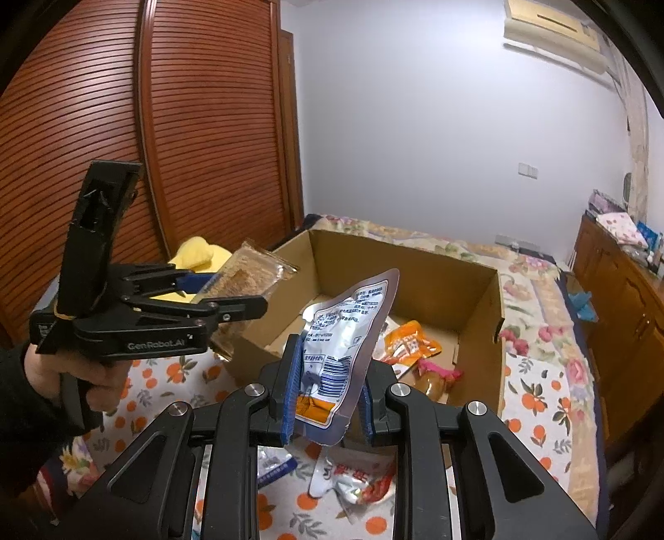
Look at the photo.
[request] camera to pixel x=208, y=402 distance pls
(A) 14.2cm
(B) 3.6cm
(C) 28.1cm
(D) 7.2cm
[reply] (C)
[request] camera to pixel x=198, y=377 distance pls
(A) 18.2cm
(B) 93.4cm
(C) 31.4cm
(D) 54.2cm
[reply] (C)
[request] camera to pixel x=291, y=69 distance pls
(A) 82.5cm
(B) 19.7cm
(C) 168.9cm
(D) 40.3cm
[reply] (C)
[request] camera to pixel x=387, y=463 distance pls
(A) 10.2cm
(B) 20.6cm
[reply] (B)
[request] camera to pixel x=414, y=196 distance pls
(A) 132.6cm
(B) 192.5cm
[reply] (B)
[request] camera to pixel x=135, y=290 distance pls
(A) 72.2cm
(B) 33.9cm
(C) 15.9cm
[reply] (C)
